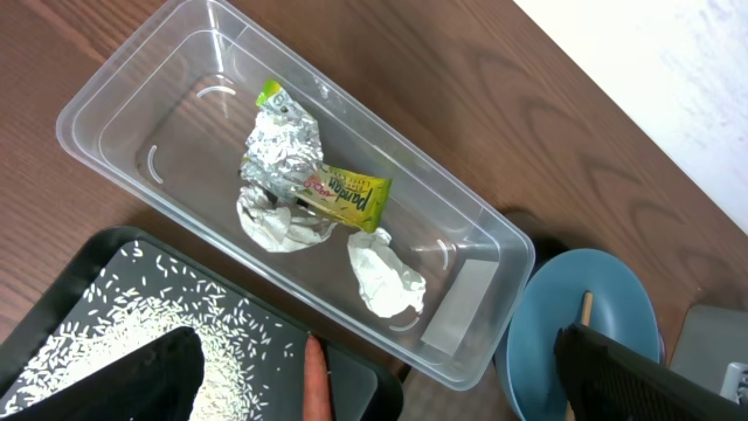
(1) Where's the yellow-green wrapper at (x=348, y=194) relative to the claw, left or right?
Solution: left
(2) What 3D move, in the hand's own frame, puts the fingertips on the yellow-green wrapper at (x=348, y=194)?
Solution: left by 2.3cm, down by 5.7cm and forward by 22.5cm
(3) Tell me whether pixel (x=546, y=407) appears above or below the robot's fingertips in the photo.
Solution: below
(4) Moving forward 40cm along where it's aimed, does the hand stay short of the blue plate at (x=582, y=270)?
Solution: nope
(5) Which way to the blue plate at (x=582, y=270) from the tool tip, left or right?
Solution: right
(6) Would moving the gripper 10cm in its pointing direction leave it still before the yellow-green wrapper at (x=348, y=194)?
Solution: yep
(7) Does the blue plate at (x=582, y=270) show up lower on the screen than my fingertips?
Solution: nope
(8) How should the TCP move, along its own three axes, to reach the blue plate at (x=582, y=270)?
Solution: right by 22.7cm, down by 17.0cm and forward by 27.5cm
